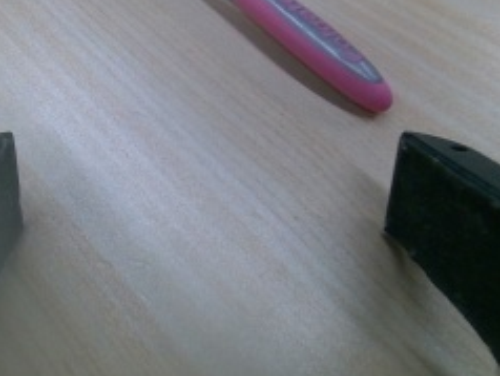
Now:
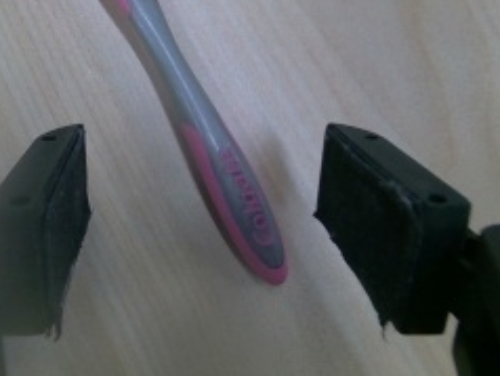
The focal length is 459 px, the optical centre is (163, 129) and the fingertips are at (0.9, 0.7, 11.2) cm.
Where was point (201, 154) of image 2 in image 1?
[255, 5]
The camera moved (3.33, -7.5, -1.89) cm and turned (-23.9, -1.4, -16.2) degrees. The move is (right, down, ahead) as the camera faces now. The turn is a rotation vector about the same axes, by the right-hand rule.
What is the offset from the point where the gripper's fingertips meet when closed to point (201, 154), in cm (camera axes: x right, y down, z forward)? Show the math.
Match in image 1: (255, 5)
Lens distortion: small
With the camera's turn undone = (255, 5) rotated by (23.9, 1.4, 16.2) degrees = (358, -197)
Disparity in y = -197 - 154 = -351 px
Pixels from centre = -197 - 129 = -326 px
Depth = (focal length * move down - pixels from centre * move ahead) / disparity = (459 * (-7.5) - (-326) * (-1.89)) / (-351) = (-3442.5 - 616.14) / (-351) = -4058.64 / (-351) = 11.6 cm
Right of the camera = (x - centre x) * depth / focal length = (201 - 163) * 11.6 / 459 = 1.0 cm
Down from the camera = (y - centre y) * depth / focal length = (154 - 129) * 11.6 / 459 = 0.6 cm
Offset = (right, down, depth) - fingertips = (1.0, 0.6, 11.6) - (0.9, 0.7, 11.2) = (0.1, -0.1, 0.4) cm
Would the fingertips close on that exact spot? yes
